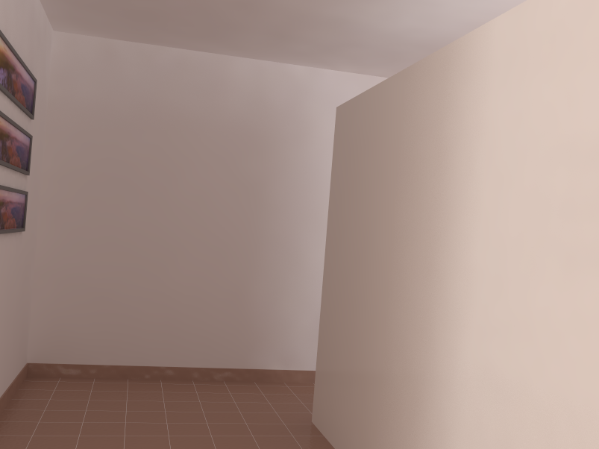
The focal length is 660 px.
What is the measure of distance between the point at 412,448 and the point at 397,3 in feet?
7.72

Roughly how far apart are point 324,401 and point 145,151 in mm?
2282

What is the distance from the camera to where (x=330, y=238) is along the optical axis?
4093 mm

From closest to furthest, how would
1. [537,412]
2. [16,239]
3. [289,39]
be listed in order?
[537,412], [16,239], [289,39]

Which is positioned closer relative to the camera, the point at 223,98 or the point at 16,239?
the point at 16,239

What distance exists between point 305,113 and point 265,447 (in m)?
2.65

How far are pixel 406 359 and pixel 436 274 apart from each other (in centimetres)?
45

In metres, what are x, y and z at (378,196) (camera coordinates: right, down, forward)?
(0.40, -0.14, 3.33)

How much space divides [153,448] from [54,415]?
2.62 feet

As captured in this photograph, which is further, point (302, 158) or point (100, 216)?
point (302, 158)

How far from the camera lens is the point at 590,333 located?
1719 mm

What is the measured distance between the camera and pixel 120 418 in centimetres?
394

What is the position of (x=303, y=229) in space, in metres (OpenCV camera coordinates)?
(0.03, 0.04, 5.23)

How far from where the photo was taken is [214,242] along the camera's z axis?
5066mm

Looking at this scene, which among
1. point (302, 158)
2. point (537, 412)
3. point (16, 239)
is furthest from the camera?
point (302, 158)

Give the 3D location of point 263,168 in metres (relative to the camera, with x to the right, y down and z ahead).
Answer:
(-0.28, -0.43, 5.15)

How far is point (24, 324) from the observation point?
449 cm

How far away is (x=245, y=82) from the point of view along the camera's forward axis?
511 centimetres

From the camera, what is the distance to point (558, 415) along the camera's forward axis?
5.97 ft

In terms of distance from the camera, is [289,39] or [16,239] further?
[289,39]

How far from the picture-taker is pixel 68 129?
4806 mm

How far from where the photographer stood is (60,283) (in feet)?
15.8

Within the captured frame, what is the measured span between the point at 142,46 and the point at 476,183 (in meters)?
3.34
